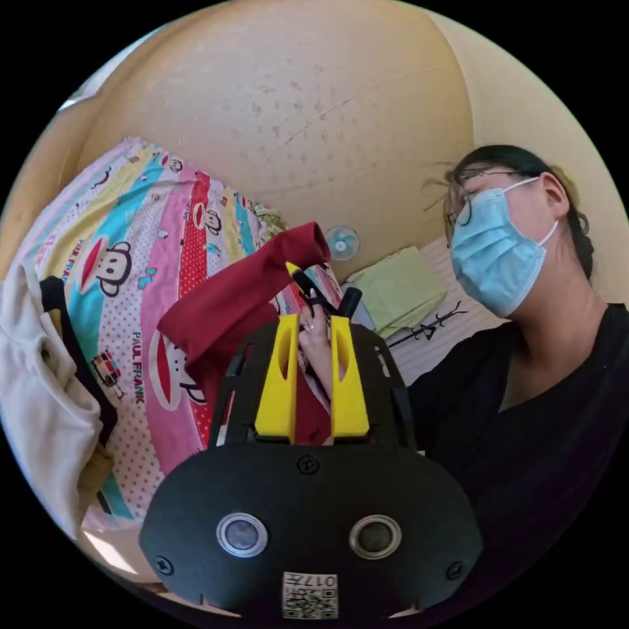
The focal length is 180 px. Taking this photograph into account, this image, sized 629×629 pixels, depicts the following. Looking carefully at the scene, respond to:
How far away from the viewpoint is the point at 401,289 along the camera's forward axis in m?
2.368

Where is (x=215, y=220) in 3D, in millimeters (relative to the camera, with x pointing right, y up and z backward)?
(-512, 508, -766)

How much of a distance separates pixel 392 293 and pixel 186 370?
2.478 meters

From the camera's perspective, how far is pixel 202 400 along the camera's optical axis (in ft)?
1.233

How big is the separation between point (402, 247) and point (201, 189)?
2.582m

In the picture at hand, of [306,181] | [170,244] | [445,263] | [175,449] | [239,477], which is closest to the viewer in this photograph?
[239,477]

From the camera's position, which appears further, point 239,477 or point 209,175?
point 209,175

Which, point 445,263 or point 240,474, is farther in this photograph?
point 445,263

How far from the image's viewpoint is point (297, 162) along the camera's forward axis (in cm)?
107.3

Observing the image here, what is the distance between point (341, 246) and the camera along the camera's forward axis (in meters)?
1.631

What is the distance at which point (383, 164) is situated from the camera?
4.076ft

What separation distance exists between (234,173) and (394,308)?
2.293 m

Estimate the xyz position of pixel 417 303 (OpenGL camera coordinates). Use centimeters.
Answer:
(134.6, 25.1, -226.8)

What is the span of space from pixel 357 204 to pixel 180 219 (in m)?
1.582

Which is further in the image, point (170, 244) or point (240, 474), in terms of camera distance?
point (170, 244)

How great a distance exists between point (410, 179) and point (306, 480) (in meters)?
2.281

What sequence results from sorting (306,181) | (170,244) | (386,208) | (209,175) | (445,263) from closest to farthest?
(170,244) < (209,175) < (306,181) < (386,208) < (445,263)

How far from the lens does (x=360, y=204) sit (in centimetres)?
159.1

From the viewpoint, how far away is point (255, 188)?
114.3 cm

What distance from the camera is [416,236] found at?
2.298 meters

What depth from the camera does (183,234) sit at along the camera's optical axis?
0.564 m

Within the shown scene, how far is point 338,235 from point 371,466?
69.19 inches

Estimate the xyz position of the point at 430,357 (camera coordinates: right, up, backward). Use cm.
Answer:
(161.0, -51.0, -233.1)
